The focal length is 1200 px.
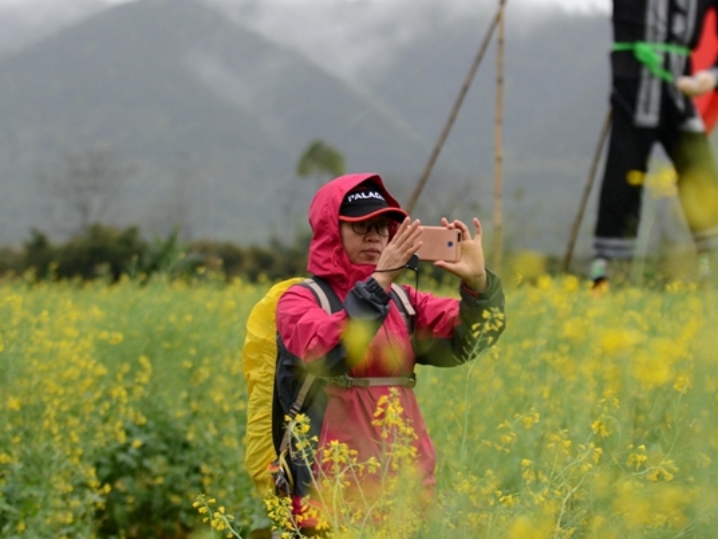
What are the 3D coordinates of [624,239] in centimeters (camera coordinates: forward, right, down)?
(876, 196, -22)

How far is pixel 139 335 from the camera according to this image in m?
6.95

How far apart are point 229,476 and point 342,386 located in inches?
112

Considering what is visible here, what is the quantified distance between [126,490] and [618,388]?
3.38m

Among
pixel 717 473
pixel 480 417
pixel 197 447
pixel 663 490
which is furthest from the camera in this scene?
pixel 197 447

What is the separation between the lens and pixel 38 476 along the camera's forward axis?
5.04 m

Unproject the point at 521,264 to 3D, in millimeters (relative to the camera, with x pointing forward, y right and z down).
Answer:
(4671, 638, -18)

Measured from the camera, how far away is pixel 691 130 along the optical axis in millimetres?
8669

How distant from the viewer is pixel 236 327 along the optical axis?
7.50 metres

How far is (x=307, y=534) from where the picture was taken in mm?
3129

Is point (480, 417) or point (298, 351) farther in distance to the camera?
point (480, 417)

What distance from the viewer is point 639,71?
8.75 m

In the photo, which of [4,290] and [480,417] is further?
[4,290]

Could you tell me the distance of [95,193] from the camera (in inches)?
2133

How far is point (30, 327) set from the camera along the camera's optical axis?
5.72 metres

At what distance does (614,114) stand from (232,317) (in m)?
3.28

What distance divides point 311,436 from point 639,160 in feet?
20.8

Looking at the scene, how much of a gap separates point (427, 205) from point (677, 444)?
22.8 metres

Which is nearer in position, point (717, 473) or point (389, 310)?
point (717, 473)

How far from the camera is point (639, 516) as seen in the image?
230 centimetres

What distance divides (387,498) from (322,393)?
516 mm

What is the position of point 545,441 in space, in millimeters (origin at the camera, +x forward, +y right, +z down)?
(3764, 588, 541)

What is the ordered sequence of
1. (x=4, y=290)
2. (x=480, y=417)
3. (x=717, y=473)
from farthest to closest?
(x=4, y=290) > (x=480, y=417) > (x=717, y=473)
